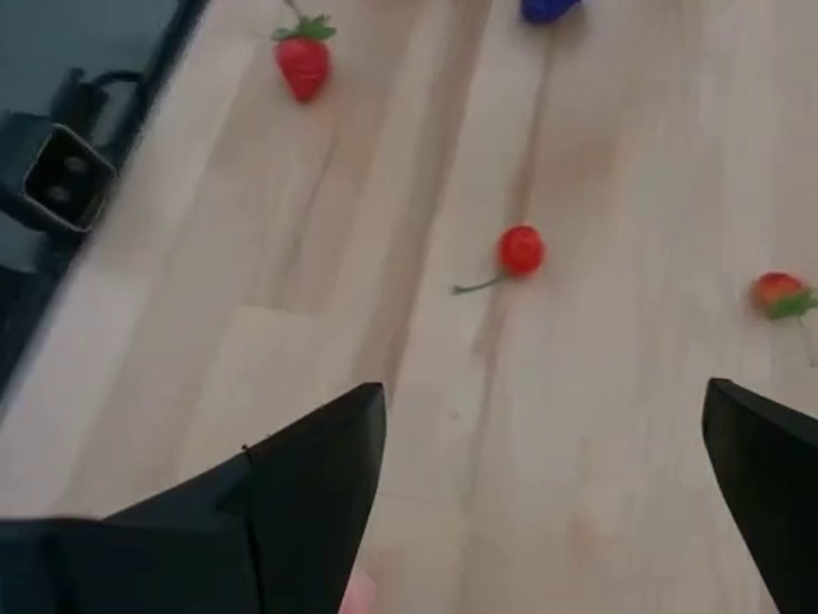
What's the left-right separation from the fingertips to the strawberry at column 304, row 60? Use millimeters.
Approximately 119 mm left.
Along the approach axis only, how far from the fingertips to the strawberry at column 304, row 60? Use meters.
The strawberry at column 304, row 60: 0.254 m.
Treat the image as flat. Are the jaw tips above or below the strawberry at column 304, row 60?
The jaw tips appear below the strawberry at column 304, row 60 in the image.
